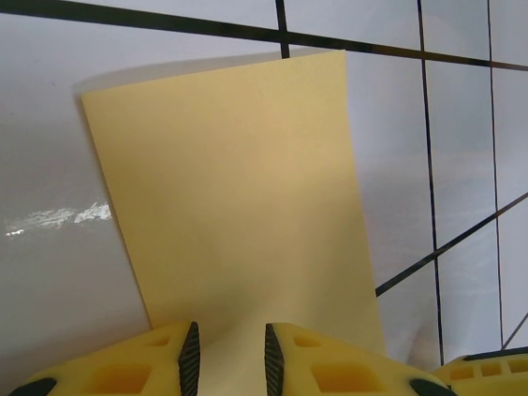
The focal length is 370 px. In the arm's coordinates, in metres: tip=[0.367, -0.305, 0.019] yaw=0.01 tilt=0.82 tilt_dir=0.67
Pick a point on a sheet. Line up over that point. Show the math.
Sheet: at (228, 184)
Where the gripper would land: (209, 329)
Offset right in the image ≈ 0.005 m
Offset up in the image ≈ 0.040 m
Image right, in the arm's axes = (cos(yaw), sin(yaw)) = (cos(0.01), sin(0.01)) = (1.000, 0.010)
Image up, in the arm's axes = (-sin(yaw), cos(yaw)) = (-0.010, 1.000)
Move = offset right × image right + offset up × image up = 0.005 × (1.000, 0.010) + 0.040 × (-0.010, 1.000) = (0.005, 0.040) m
Target = tip + move = (0.367, -0.305) + (0.005, 0.040) = (0.372, -0.265) m
Distance to move = √(0.005² + 0.040²) = 0.040 m
Lined up before the move (within 0.02 m)? 0.040 ≥ 0.02, so no
